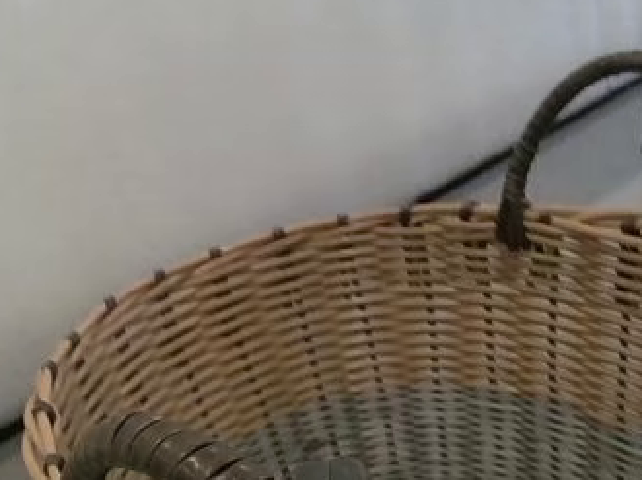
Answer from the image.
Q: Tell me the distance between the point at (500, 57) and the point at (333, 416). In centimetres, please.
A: approximately 44.6 centimeters
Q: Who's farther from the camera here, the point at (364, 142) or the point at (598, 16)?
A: the point at (598, 16)
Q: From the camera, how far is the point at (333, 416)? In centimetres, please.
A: approximately 46.0 centimeters
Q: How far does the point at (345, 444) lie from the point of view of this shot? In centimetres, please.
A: approximately 45.9 centimeters
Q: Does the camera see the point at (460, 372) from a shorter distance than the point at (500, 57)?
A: yes
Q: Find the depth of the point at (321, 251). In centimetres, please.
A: approximately 45.1 centimeters
